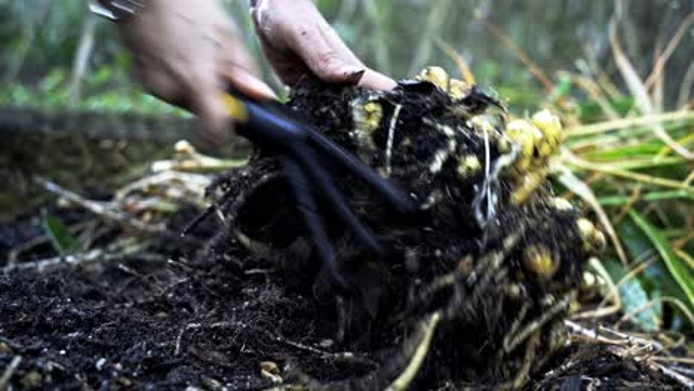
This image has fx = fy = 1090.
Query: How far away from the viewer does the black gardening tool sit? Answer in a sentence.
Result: It's about 85.4cm away.
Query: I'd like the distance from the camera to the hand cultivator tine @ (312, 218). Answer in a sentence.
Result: The depth is 85.2cm.
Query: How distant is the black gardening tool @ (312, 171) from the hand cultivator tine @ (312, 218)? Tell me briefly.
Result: Roughly 3.7cm in a straight line.
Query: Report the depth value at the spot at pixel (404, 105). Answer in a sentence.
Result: I'd estimate 87.9cm.
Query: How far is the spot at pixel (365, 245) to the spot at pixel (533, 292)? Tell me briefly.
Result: 13.4cm or so.
